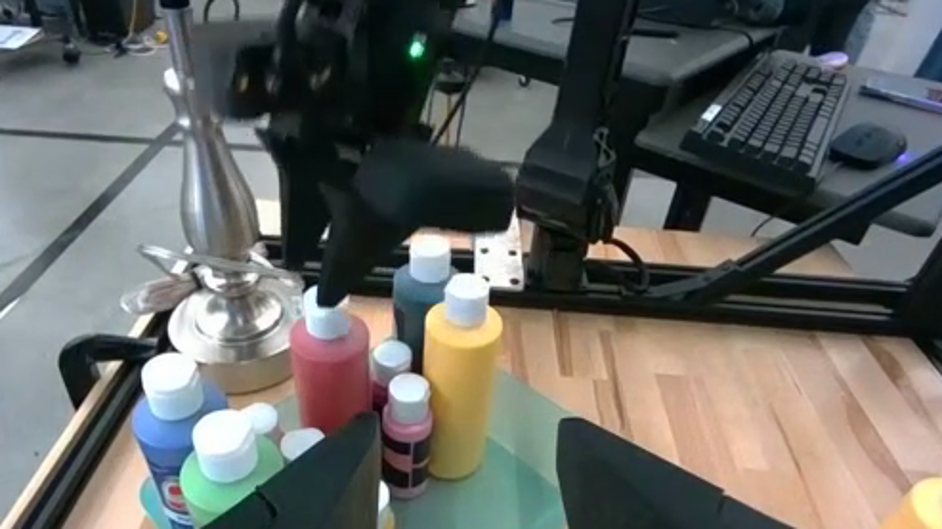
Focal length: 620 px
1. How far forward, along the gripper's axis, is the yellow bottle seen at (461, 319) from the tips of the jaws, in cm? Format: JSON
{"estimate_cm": 26.5}
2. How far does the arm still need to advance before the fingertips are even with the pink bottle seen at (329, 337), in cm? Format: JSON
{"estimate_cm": 25.3}
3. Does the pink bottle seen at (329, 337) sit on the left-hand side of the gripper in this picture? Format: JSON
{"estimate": true}
